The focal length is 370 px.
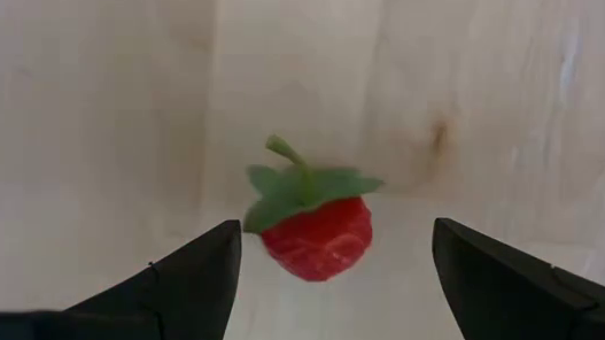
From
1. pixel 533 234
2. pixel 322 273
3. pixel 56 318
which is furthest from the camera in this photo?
pixel 533 234

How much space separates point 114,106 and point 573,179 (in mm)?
149

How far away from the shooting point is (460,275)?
8.9 centimetres

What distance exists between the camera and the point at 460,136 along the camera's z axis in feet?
0.386

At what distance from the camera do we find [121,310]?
0.057 m

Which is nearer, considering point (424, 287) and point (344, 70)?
point (344, 70)

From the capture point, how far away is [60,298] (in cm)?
12.7

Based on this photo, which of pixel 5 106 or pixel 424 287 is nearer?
pixel 5 106

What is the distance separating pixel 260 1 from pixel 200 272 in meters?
0.075

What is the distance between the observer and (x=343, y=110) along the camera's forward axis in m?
0.114

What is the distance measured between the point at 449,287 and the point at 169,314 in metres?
0.069

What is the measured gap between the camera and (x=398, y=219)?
4.90 inches

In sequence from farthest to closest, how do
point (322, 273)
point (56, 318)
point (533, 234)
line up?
point (533, 234)
point (322, 273)
point (56, 318)

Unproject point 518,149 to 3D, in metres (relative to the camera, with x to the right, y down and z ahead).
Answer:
(0.070, -0.006, 0.120)

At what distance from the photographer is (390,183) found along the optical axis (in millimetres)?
121

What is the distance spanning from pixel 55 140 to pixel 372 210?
0.102m

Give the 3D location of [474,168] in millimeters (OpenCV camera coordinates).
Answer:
(56, -1, 121)

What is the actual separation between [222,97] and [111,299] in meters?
0.066

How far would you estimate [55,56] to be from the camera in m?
0.106

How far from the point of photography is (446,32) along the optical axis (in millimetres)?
109

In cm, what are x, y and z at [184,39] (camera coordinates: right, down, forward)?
(-3.4, -3.7, 10.6)

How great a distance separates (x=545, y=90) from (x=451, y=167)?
1.44 inches
